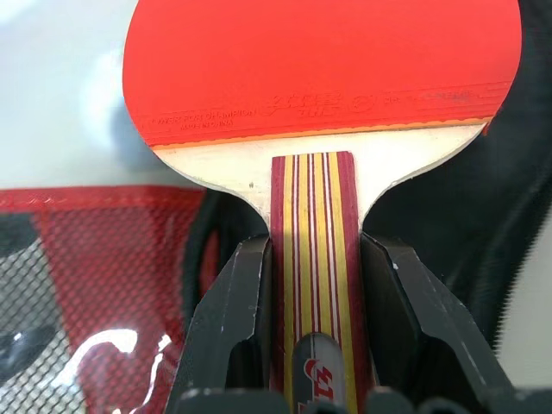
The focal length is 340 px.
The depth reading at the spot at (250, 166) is 10.9 centimetres.
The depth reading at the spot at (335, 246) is 8.7 centimetres.
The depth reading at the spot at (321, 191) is 9.5 centimetres.
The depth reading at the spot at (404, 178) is 10.1 centimetres.
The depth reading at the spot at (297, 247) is 8.9 centimetres.
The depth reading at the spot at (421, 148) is 10.1 centimetres.
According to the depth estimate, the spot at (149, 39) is 12.3 centimetres from the camera.
